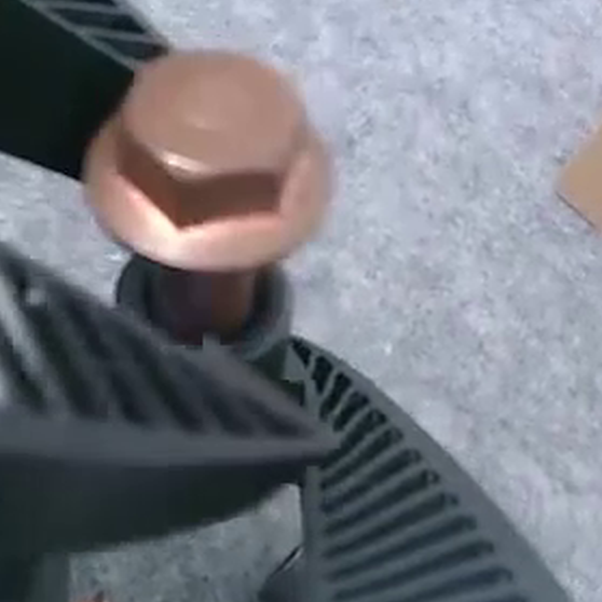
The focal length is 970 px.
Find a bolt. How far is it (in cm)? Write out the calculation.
Pixel: (206, 173)
Edges: (147, 257), (283, 76)
Size in the image = √((283 - 147)² + (257 - 76)²) = 226 px
True size ≈ 1.9 cm
Depth = focal length · true size / size in the image = 970 · 1.9 / 226 = 8.2 cm
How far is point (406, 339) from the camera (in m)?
0.279
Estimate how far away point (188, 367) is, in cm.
8.2
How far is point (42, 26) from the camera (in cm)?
9.0
